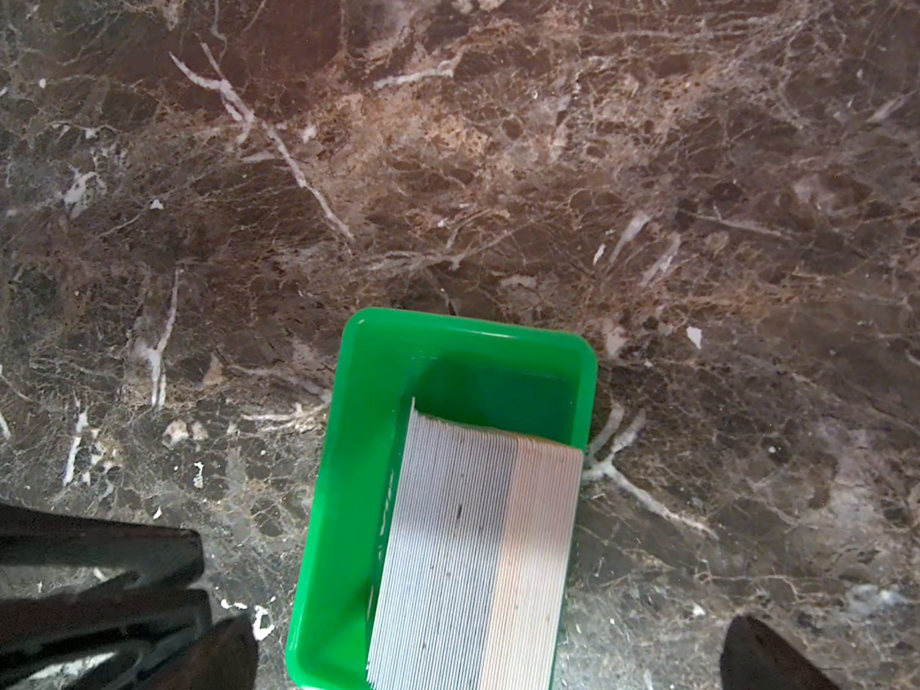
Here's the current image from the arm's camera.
Taken left-right from the claw, the tray at (x=355, y=449) is located 1.9 inches left.
Along the camera's viewing axis, the tray at (x=355, y=449) is 7.2 inches out.
